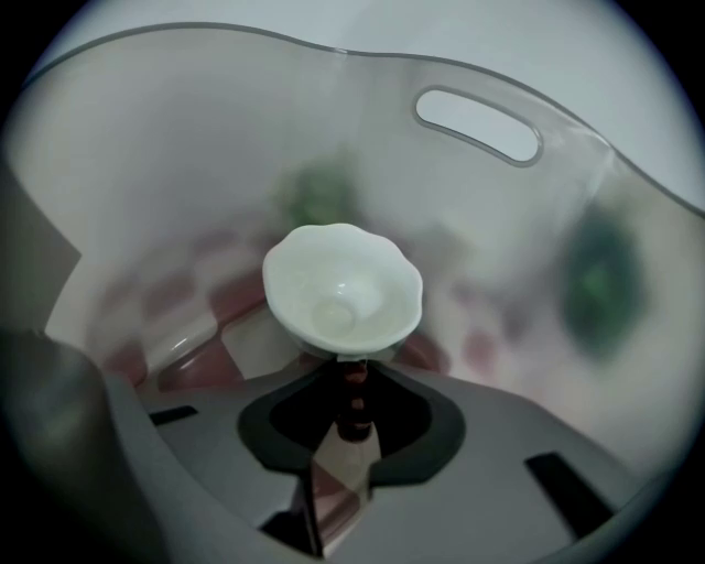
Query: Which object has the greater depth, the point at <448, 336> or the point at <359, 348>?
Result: the point at <448, 336>
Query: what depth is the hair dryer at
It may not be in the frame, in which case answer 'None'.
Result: None
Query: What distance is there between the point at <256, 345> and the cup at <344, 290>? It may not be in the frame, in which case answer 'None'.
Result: 11.5 cm
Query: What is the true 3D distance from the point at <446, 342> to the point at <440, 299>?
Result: 5.3 cm
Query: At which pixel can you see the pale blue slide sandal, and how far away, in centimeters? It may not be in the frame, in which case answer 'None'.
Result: None
